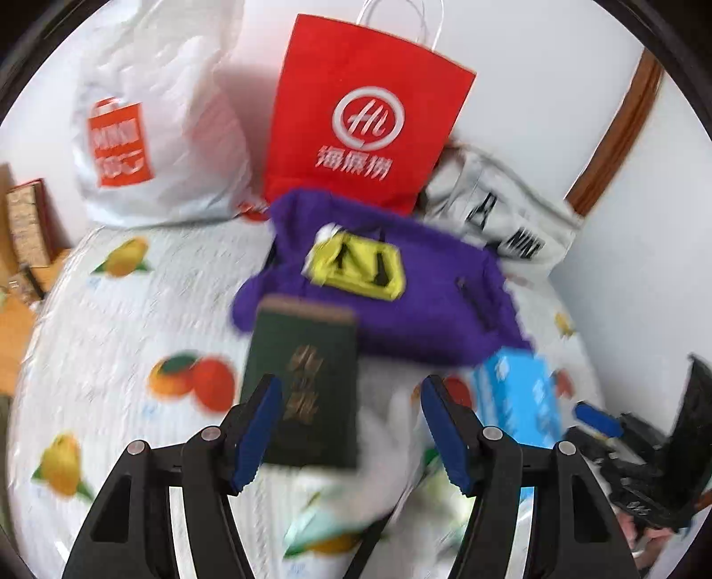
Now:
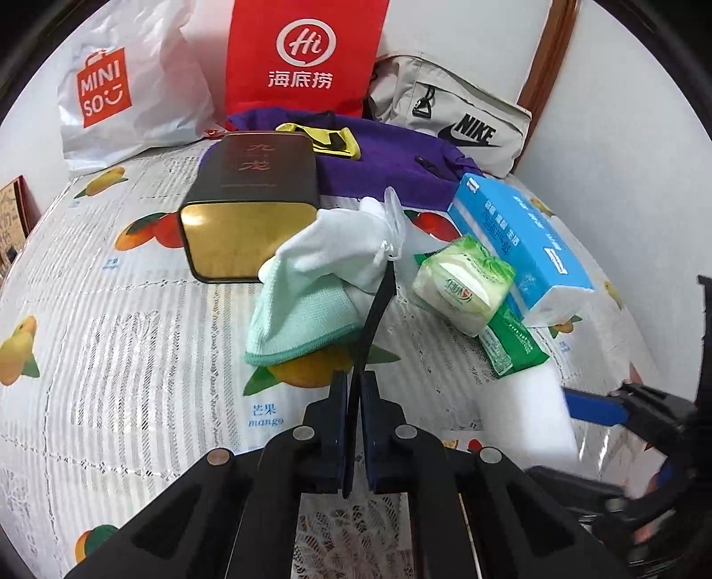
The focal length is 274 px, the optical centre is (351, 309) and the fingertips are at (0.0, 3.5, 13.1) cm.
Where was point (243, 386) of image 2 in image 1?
[282, 556]
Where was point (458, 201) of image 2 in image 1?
[485, 369]
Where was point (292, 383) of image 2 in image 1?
[316, 552]
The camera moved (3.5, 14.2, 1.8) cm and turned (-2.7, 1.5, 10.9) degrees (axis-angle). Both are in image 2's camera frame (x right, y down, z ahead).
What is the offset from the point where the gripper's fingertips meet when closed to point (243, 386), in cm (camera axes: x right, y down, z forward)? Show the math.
In image 1: (282, 556)
Lens distortion: too large to triangulate
Estimated depth ≈ 12.7 cm
Right of the camera ≈ -5.5 cm
Down from the camera ≈ 3.9 cm
Offset = (right, down, depth) - fingertips = (-5.5, 3.9, 12.7) - (0.0, 3.5, 13.1) = (-5.5, 0.4, -0.4) cm
Would the fingertips close on that exact spot? no
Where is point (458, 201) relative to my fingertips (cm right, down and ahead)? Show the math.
In image 1: (485, 369)
Lens distortion: too large to triangulate
Estimated depth ≈ 25.9 cm
Right of the camera ≈ 11.4 cm
Down from the camera ≈ -11.5 cm
Offset = (right, down, depth) - fingertips = (11.4, -11.5, 25.9) - (0.0, 3.5, 13.1) = (11.4, -15.0, 12.8) cm
Would the fingertips close on that exact spot? no
